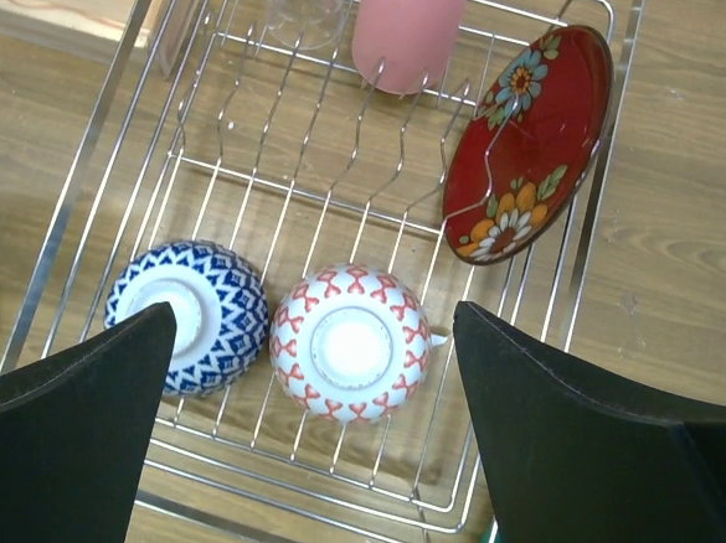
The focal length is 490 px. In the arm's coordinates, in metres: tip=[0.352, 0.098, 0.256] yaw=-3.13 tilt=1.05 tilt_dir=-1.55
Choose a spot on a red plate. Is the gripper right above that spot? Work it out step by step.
Red plate: pixel (528, 140)
Spot straight below the gripper: (325, 324)
Gap right in the picture ≈ 0.134 m
Gap up in the picture ≈ 0.119 m
Picture right, in the arm's axes = (cos(yaw), sin(yaw)) = (cos(-3.13), sin(-3.13)) = (-1.000, -0.012)
Picture up, in the arm's axes = (-sin(yaw), cos(yaw)) = (0.012, -1.000)
Move = gap right × picture right + gap up × picture up = 0.134 × (-1.000, -0.012) + 0.119 × (0.012, -1.000) = (-0.133, -0.121) m
Target = tip + move = (0.352, 0.098) + (-0.133, -0.121) = (0.219, -0.023) m
Length of the move = √((-0.133)² + (-0.121)²) = 0.180 m
Lined up (within 0.02 m)? 0.180 ≥ 0.02, so no
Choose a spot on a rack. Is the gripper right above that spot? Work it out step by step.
Rack: pixel (293, 186)
Spot straight below the gripper: (325, 324)
Gap right in the picture ≈ -0.029 m
Gap up in the picture ≈ 0.114 m
Picture right, in the arm's axes = (cos(yaw), sin(yaw)) = (cos(-3.13), sin(-3.13)) = (-1.000, -0.012)
Picture up, in the arm's axes = (-sin(yaw), cos(yaw)) = (0.012, -1.000)
Move = gap right × picture right + gap up × picture up = -0.029 × (-1.000, -0.012) + 0.114 × (0.012, -1.000) = (0.030, -0.114) m
Target = tip + move = (0.352, 0.098) + (0.030, -0.114) = (0.382, -0.016) m
Length of the move = √(0.030² + (-0.114)²) = 0.118 m
Lined up (within 0.02 m)? 0.118 ≥ 0.02, so no
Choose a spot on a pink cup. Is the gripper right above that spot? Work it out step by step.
Pink cup: pixel (410, 13)
Spot straight below the gripper: (325, 324)
Gap right in the picture ≈ 0.053 m
Gap up in the picture ≈ 0.188 m
Picture right, in the arm's axes = (cos(yaw), sin(yaw)) = (cos(-3.13), sin(-3.13)) = (-1.000, -0.012)
Picture up, in the arm's axes = (-sin(yaw), cos(yaw)) = (0.012, -1.000)
Move = gap right × picture right + gap up × picture up = 0.053 × (-1.000, -0.012) + 0.188 × (0.012, -1.000) = (-0.051, -0.189) m
Target = tip + move = (0.352, 0.098) + (-0.051, -0.189) = (0.301, -0.091) m
Length of the move = √((-0.051)² + (-0.189)²) = 0.196 m
Lined up (within 0.02 m)? 0.196 ≥ 0.02, so no
